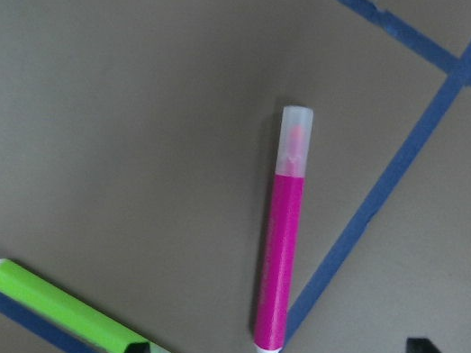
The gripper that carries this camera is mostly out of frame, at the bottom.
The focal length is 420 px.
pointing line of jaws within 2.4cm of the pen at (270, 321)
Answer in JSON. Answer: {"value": true}
